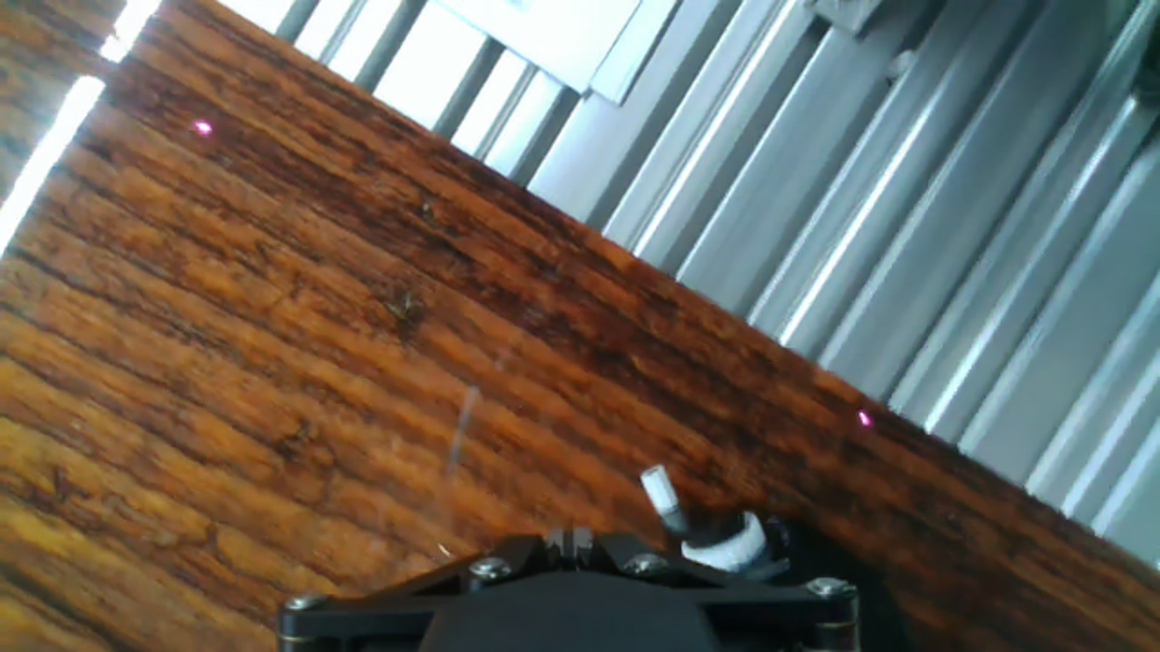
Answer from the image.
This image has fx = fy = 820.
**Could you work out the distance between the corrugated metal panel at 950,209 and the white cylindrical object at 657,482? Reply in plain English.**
Somewhere around 18.0 centimeters.

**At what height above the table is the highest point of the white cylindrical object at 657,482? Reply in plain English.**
It reaches 2.5 centimeters.

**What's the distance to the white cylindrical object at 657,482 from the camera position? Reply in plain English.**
Roughly 34.4 centimeters.

